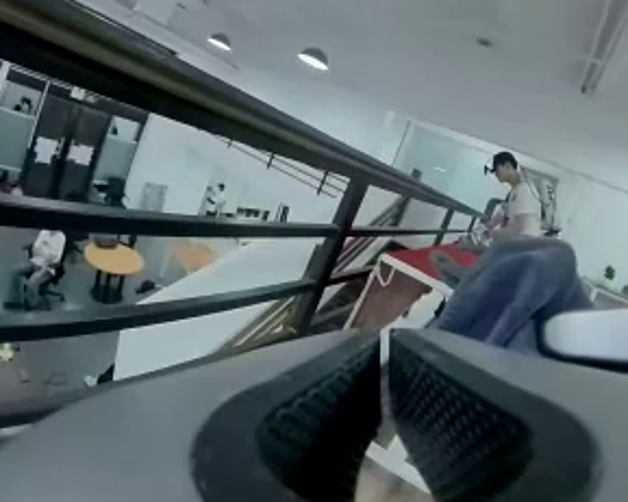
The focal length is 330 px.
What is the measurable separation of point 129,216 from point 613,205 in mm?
5914

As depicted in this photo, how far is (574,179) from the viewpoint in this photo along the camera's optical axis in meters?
4.092

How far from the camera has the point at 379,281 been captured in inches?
42.70

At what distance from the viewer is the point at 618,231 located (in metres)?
3.779

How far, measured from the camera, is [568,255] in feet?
0.536

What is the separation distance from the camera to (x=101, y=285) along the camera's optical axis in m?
5.799

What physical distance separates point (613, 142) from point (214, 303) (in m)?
5.929

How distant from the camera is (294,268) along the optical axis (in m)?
4.065

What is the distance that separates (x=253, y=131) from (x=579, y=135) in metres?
5.681

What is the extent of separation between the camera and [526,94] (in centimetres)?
429.8

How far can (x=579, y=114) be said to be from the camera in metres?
3.872

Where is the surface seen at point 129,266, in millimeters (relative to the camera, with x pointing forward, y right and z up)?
(5716, -3216, -368)

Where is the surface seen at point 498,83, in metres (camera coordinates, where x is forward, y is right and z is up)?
(4.534, 3.153, 2.814)

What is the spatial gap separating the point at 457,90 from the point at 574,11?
261.4 cm

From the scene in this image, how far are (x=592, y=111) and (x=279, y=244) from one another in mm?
5229

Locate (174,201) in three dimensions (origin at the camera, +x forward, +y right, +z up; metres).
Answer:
(9.617, -4.119, 1.329)

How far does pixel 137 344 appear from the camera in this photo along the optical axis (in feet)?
9.239
